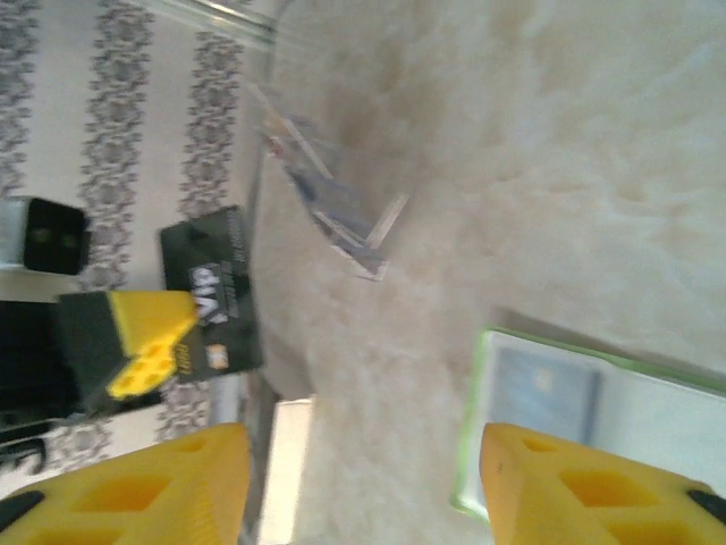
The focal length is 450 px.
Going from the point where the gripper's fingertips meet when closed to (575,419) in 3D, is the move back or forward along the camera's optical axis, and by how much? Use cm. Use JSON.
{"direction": "forward", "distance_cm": 10.7}

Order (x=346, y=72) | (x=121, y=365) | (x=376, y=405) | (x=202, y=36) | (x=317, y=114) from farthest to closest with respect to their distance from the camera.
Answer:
1. (x=202, y=36)
2. (x=317, y=114)
3. (x=346, y=72)
4. (x=376, y=405)
5. (x=121, y=365)

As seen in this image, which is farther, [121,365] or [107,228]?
[107,228]

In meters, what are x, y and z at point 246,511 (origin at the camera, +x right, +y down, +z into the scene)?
(-0.124, 0.249, 0.471)

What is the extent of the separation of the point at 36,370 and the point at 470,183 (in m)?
0.26

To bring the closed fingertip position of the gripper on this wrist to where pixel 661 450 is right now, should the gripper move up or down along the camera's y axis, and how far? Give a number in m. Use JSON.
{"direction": "down", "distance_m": 0.030}

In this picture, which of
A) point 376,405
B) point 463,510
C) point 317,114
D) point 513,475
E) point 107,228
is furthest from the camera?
point 107,228

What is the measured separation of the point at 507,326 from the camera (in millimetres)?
250

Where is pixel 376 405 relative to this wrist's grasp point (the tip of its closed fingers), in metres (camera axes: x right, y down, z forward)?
(0.010, 0.068, 0.264)

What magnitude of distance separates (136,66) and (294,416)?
55.4 centimetres

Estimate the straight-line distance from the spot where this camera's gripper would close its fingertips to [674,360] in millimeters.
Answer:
149

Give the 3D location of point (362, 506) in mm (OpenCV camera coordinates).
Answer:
(-1, 187, 361)

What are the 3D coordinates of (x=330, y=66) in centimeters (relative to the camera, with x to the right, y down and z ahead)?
(-3.6, -23.2, 48.9)

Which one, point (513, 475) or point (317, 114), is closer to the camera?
point (513, 475)

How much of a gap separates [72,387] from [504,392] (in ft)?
0.73

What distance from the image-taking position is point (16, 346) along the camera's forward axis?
0.705 ft

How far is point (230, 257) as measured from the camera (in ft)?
0.75

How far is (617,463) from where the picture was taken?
2.81 inches

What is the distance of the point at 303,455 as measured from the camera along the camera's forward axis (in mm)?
458

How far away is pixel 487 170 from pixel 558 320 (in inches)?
4.06

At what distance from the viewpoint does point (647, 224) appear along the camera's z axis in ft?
0.62

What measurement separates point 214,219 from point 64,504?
187 mm

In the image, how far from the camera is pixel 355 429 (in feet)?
1.25

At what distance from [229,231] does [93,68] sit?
56.1cm

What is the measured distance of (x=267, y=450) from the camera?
0.45 meters

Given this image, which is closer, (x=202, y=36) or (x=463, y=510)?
(x=463, y=510)

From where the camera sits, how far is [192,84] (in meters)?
0.69
